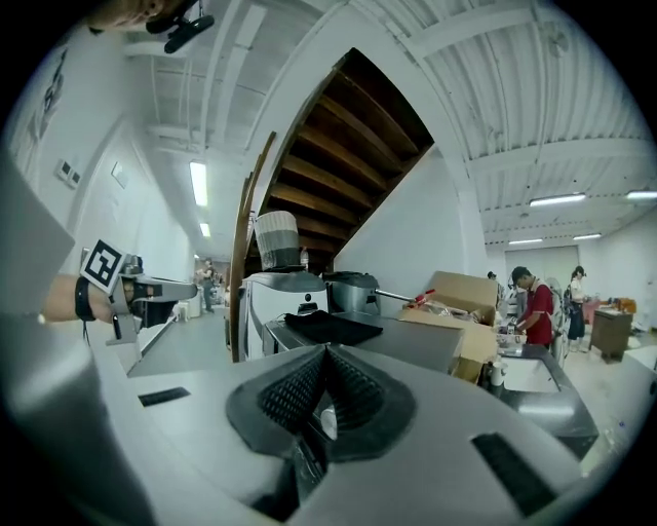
point (x=386, y=306) camera range (cm) = 165
direct distance point (x=210, y=303)–the black cloth at (x=329, y=327) (cm) = 425
point (x=363, y=210) depth from viewpoint (cm) = 191
